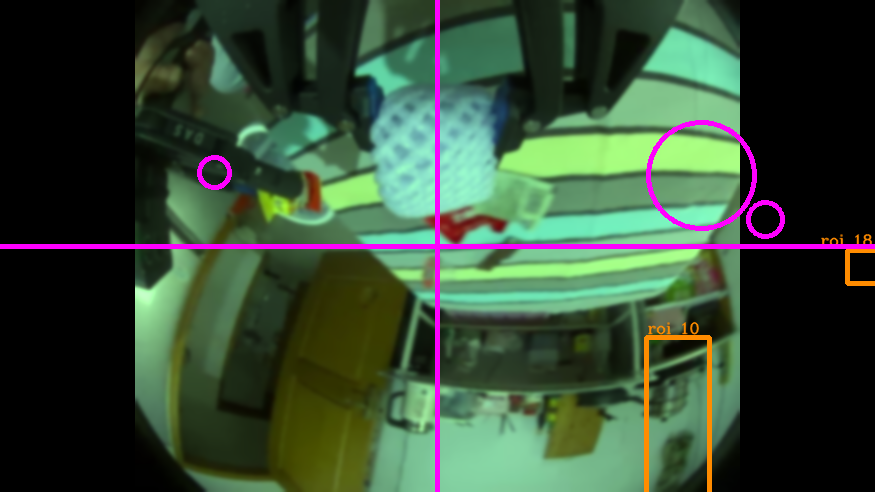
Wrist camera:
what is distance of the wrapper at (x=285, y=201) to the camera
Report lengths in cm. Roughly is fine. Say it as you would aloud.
fifteen centimetres
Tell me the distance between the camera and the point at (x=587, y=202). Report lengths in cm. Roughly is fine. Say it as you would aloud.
twenty-one centimetres
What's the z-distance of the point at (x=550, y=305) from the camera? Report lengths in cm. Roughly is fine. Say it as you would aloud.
forty-three centimetres
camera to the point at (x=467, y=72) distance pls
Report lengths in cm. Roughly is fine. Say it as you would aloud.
fourteen centimetres
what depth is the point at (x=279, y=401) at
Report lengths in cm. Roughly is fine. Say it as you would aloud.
ninety-three centimetres
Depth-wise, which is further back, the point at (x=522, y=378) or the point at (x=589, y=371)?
the point at (x=522, y=378)
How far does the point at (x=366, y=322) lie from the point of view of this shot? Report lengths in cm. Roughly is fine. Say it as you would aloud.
one hundred fourteen centimetres
